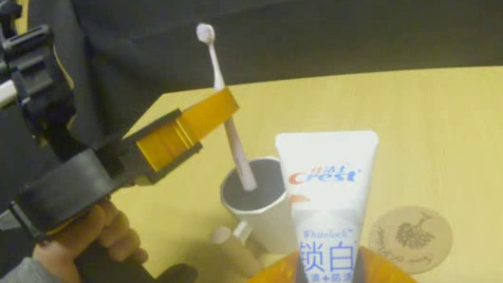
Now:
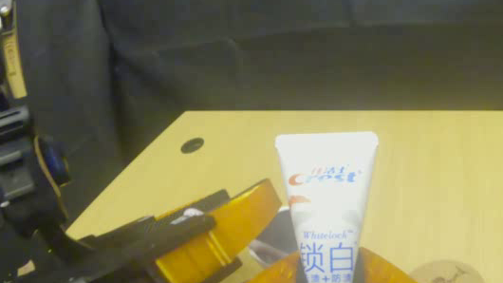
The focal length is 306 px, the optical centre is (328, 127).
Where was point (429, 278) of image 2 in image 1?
[395, 225]
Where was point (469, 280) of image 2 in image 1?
[435, 225]
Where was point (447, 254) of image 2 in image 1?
[411, 198]
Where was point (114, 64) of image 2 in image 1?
[90, 57]
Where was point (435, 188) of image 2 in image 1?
[397, 140]
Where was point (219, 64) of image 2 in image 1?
[191, 45]
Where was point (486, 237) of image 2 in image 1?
[448, 182]
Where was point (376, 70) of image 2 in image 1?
[338, 38]
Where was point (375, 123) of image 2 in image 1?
[341, 86]
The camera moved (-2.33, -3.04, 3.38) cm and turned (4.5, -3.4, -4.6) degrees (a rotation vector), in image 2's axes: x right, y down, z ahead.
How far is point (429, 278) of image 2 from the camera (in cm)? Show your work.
Same point in image 1: (395, 225)
Lens distortion: too large to triangulate
Estimated depth ~ 27.0 cm
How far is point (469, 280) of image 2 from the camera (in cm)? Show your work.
Same point in image 1: (435, 225)
Lens distortion: too large to triangulate
Estimated depth ~ 25.5 cm
